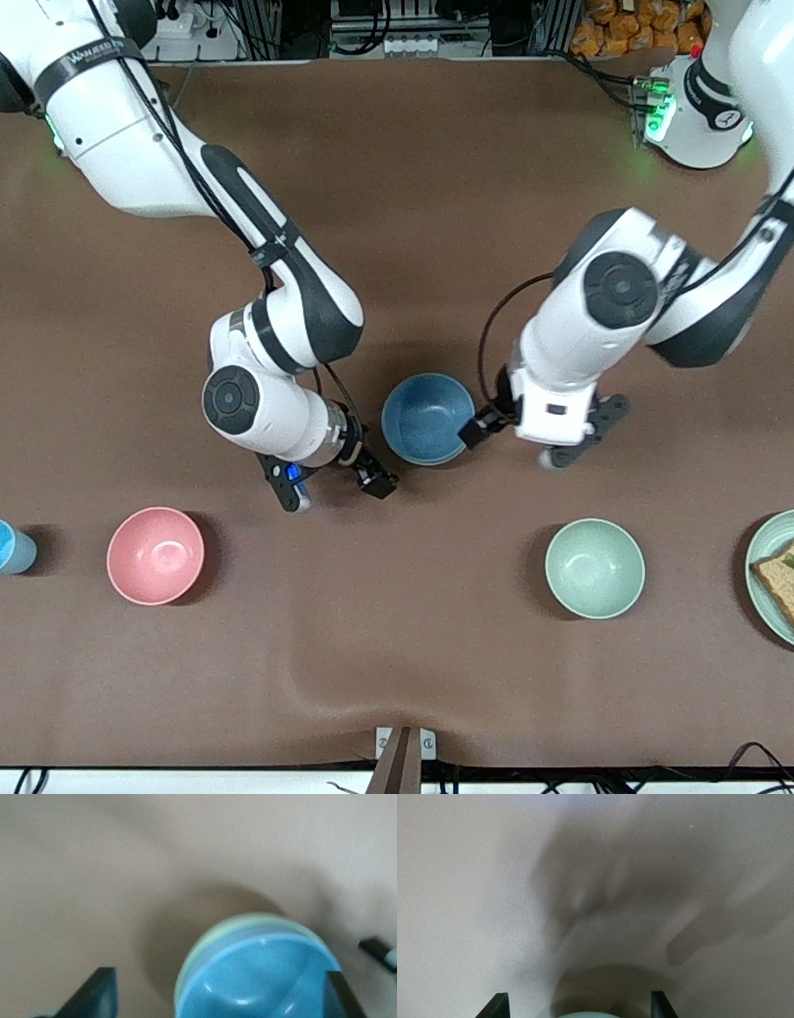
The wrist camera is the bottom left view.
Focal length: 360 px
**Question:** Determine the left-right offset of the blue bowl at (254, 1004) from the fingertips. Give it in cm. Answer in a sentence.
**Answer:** The side-to-side move that centers the gripper on the blue bowl at (254, 1004) is 2.0 centimetres right.

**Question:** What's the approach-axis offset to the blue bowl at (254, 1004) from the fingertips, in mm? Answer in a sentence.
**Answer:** Only counting the approach direction, the blue bowl at (254, 1004) is forward of the fingertip plane by 155 millimetres.

